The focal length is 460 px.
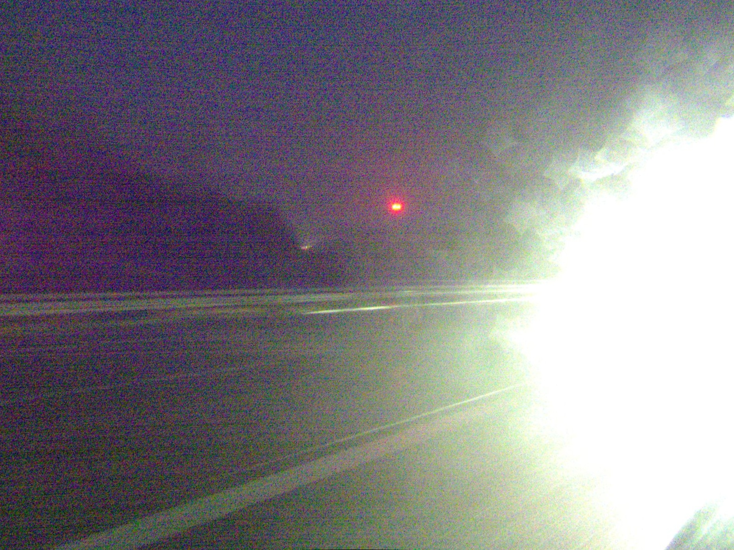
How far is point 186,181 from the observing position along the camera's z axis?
65.3 feet

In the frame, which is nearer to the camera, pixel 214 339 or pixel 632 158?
pixel 632 158

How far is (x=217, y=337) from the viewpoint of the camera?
10223 mm

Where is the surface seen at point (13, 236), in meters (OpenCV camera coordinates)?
(-12.18, -1.27, 15.36)

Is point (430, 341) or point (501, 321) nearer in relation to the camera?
point (430, 341)

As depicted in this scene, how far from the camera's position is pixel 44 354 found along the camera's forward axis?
314 inches

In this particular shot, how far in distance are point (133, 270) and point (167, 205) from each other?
486 cm

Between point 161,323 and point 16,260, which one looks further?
point 16,260

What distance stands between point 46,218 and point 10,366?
15300mm

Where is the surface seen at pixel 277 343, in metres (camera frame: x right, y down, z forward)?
(-1.84, 1.37, 9.36)

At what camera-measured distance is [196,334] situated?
34.9 feet

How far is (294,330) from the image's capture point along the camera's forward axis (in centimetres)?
1171

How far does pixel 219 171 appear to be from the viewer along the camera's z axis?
2074cm

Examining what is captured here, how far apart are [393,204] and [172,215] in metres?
23.2

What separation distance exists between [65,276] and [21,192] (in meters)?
3.77

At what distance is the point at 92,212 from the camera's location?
18132 millimetres

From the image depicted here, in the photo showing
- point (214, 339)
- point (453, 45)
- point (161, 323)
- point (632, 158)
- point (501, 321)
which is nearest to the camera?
point (453, 45)

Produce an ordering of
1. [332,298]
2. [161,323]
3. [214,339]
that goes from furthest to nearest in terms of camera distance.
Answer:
[332,298] > [161,323] > [214,339]

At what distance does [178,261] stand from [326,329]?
39.0ft

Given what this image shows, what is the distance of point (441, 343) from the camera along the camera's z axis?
992 cm

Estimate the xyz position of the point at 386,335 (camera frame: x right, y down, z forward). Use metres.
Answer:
(0.47, 1.38, 10.85)

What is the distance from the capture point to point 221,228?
23231mm

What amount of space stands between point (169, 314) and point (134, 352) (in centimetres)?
582
